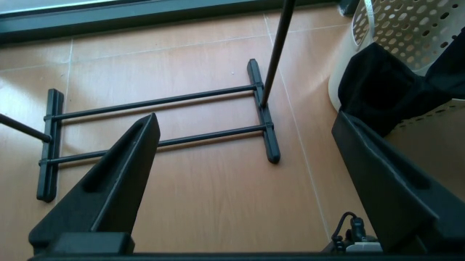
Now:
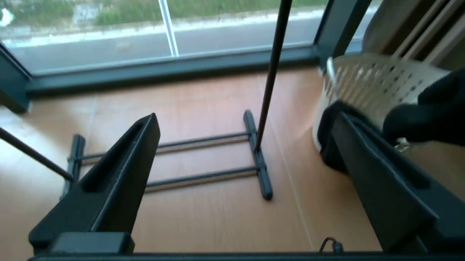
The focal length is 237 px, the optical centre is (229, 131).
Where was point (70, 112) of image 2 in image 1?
[44, 63]
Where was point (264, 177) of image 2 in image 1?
[271, 138]
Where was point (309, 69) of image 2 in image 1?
[327, 8]
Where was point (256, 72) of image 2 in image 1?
[262, 14]
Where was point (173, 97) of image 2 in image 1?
[163, 44]
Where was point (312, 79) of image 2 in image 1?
[330, 20]
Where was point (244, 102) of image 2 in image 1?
[248, 49]
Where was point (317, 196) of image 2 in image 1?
[332, 160]
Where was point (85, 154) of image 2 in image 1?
[64, 113]
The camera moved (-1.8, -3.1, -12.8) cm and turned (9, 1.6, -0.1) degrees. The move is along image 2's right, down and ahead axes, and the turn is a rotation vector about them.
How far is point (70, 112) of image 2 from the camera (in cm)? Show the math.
Match in image 1: (44, 63)
Lens distortion: small
Without the rotation = (44, 63) rotated by (-9, -1.6, 0.1) degrees = (39, 100)
Parallax in x = 39 - 70 = -31 px
Pixels from centre = 39 - 229 = -190 px
Depth = (focal length · move right - pixels from centre · move ahead) / parallax = (237 · (-1.8) - (-190) · (-12.8)) / (-31) = (-426.6 - 2432) / (-31) = -2858.6 / (-31) = 92.2 cm
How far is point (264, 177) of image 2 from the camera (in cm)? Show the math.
Match in image 1: (271, 138)
Lens distortion: small
Without the rotation = (271, 138) rotated by (-9, -1.6, 0.1) degrees = (265, 176)
Parallax in x = 265 - 264 = 1 px, too small to triangulate
Depth ≈ 80.3 cm
